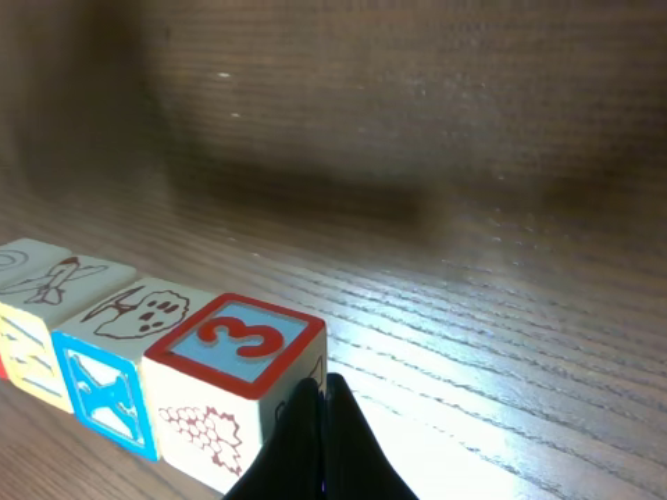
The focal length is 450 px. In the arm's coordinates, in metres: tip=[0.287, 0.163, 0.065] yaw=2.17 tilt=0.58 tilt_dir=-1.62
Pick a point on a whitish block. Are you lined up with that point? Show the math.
Whitish block: at (232, 364)
Where the gripper would land: (407, 329)
Gap right in the image ≈ -0.014 m
Gap up in the image ≈ 0.011 m, after correcting for the viewing angle (in raw pixels, the point is below the landing spot)
Image right, in the arm's axes = (cos(yaw), sin(yaw)) = (cos(2.17), sin(2.17)) = (-0.564, 0.826)
Image up, in the arm's axes = (-sin(yaw), cos(yaw)) = (-0.826, -0.564)
Move = gap right × image right + gap up × image up = -0.014 × (-0.564, 0.826) + 0.011 × (-0.826, -0.564) = (-0.001, -0.018) m
Target = tip + move = (0.287, 0.163) + (-0.001, -0.018) = (0.286, 0.145) m
Length of the move = √((-0.001)² + (-0.018)²) = 0.018 m
Lined up (within 0.02 m)? 0.018 < 0.02, so yes
